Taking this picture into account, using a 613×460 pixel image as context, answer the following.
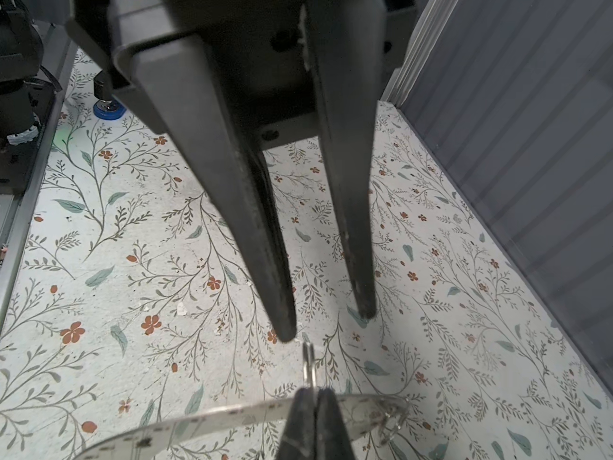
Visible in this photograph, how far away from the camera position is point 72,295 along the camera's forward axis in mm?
317

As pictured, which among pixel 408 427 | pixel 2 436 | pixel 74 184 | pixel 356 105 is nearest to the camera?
pixel 356 105

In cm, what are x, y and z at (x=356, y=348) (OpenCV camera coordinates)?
(5.9, 13.0, 37.6)

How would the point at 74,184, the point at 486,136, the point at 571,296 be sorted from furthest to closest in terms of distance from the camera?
1. the point at 486,136
2. the point at 571,296
3. the point at 74,184

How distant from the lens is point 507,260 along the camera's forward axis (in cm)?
57.8

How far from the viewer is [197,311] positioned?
34.6 cm

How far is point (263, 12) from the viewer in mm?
83

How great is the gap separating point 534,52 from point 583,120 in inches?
6.16

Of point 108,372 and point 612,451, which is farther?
point 612,451

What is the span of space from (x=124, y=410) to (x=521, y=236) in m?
0.667

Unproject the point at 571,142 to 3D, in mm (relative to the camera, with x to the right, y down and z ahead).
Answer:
(447, -138, 519)

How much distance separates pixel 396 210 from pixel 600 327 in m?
0.360

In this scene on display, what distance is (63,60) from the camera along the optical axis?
0.535 m

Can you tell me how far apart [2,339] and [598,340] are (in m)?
0.758

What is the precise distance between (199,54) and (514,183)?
2.251 ft

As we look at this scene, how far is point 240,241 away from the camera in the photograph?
0.285ft

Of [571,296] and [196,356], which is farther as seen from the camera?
[571,296]

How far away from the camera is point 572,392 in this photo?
17.13 inches

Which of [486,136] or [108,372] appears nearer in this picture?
[108,372]

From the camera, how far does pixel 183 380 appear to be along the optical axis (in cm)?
30.1

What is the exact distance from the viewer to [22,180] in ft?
1.205

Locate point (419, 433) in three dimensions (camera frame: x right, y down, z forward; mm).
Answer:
(119, 201, 337)

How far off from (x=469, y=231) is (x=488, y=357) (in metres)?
0.240
